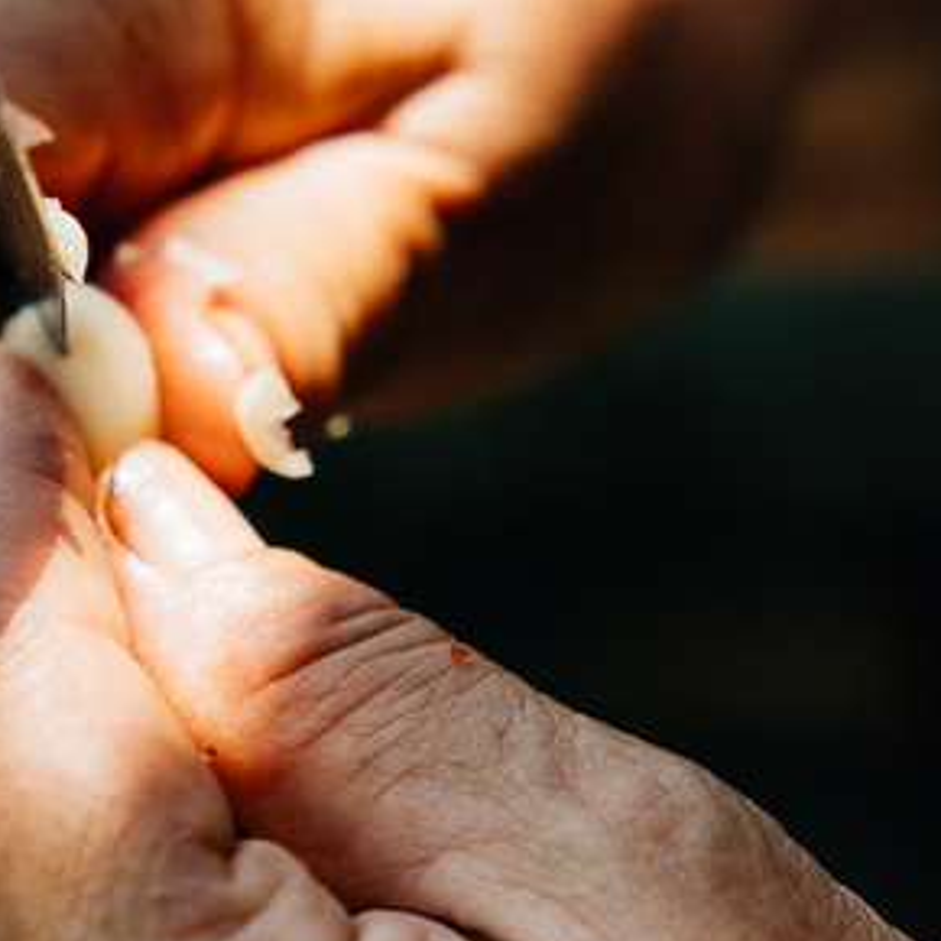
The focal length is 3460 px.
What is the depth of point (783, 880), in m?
0.294
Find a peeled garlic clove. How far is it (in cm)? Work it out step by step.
Location: (95, 368)
Endpoints: (34, 303), (137, 439)
Apparent size = sqrt((137 - 34)^2 + (439 - 303)^2) = 171 px
Physical size ≈ 1.6 cm
Depth = focal length * physical size / apparent size = 3460 * 1.6 / 171 = 32.4 cm
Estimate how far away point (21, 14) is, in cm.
32.9
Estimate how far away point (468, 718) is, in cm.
30.1
